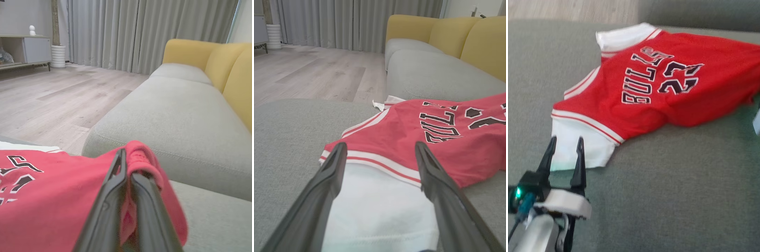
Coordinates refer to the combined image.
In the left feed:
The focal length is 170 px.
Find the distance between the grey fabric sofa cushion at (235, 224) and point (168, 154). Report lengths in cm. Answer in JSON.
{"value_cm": 24.2}
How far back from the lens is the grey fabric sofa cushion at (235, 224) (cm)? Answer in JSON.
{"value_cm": 23.3}
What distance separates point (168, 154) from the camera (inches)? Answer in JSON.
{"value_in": 18.2}
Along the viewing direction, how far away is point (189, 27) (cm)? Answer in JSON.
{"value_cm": 302.4}
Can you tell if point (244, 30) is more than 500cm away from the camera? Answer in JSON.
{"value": false}
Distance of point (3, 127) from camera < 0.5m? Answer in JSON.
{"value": false}
